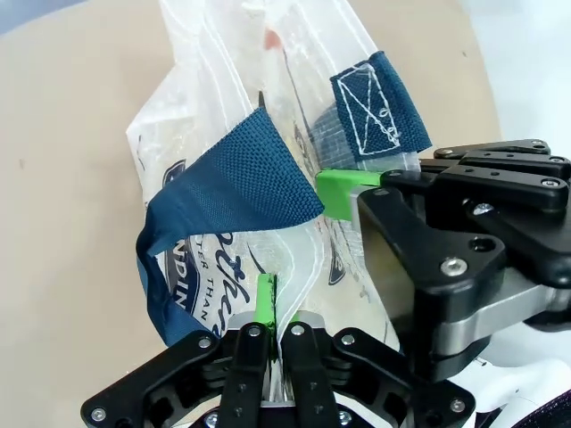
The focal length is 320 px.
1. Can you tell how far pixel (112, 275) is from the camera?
34.7cm
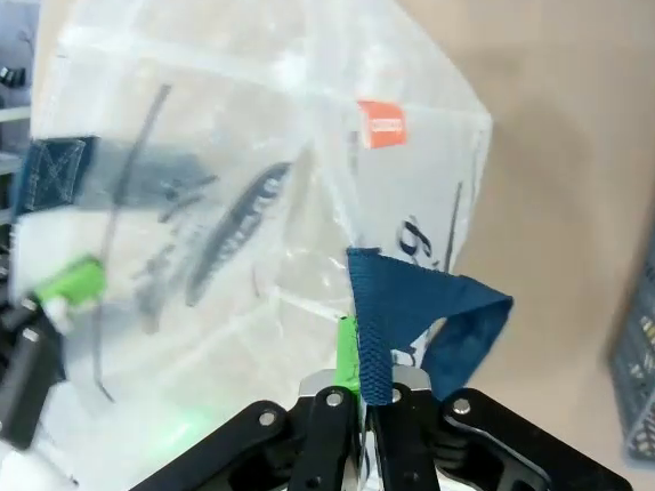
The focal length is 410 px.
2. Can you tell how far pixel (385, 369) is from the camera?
10.5cm
